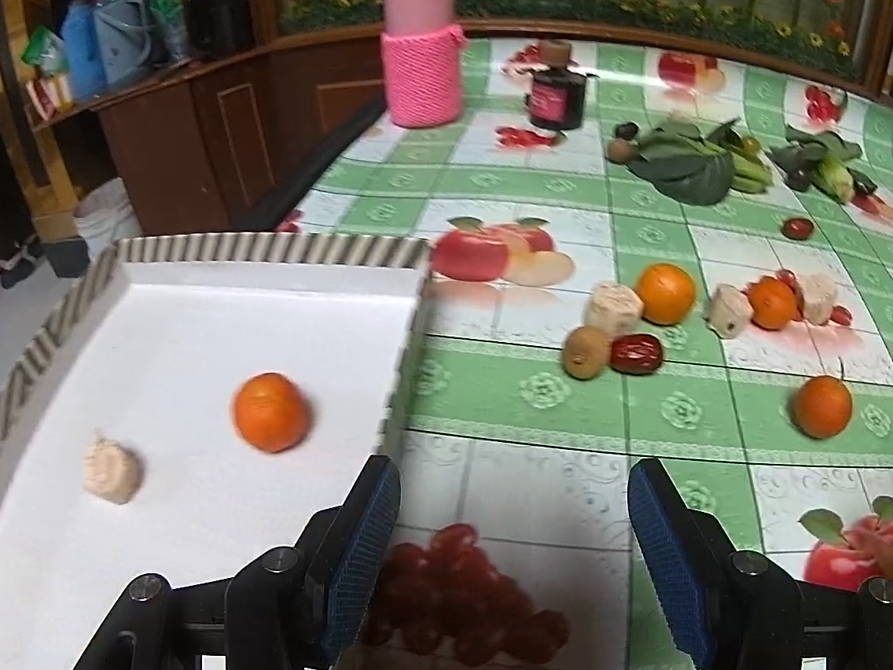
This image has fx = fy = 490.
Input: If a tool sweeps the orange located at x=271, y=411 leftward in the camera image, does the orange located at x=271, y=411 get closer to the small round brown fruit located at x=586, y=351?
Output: no
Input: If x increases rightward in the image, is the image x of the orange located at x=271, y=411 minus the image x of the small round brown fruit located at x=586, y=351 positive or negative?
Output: negative
